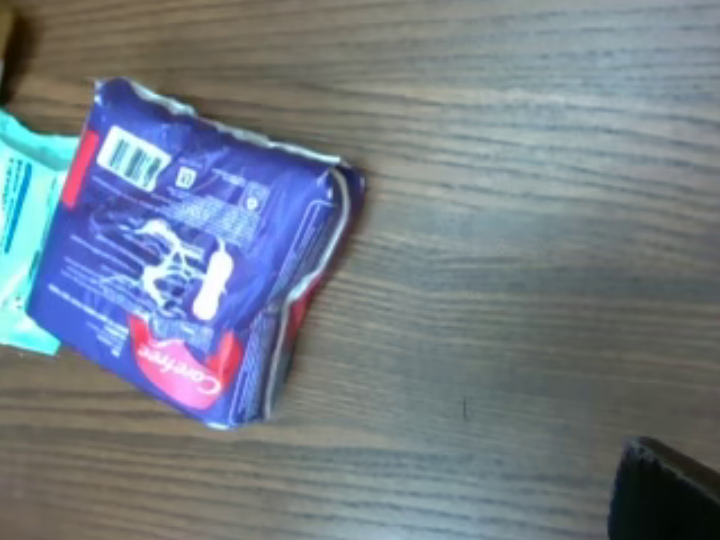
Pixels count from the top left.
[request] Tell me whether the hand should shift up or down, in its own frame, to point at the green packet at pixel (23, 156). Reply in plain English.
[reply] For pointing at the green packet at pixel (23, 156), the required vertical shift in the gripper frame is down.
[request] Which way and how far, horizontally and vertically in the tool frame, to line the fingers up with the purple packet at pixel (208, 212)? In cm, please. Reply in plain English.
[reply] The sideways and vertical offset from the gripper's axis to the purple packet at pixel (208, 212) is 2.2 cm left and 6.3 cm down.
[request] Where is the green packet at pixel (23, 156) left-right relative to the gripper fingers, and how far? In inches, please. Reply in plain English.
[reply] Centering the tool tip on the green packet at pixel (23, 156) calls for a sideways translation of 5.0 in left.
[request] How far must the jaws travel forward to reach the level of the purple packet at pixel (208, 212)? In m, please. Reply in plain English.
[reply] The forward offset of the purple packet at pixel (208, 212) from the gripper's fingertips along the gripper's pointing direction is 0.217 m.
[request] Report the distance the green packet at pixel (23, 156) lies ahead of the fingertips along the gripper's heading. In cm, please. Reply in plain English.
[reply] To be level with the green packet at pixel (23, 156), the gripper must still advance 29.5 cm.
